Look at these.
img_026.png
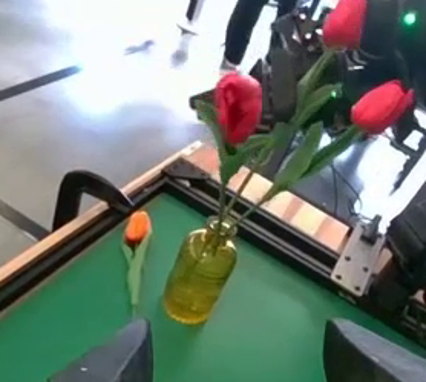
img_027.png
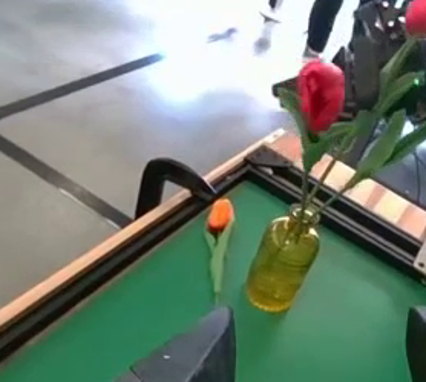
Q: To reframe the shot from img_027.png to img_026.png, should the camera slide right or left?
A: Right.
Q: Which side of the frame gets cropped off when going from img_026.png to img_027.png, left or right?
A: Right.
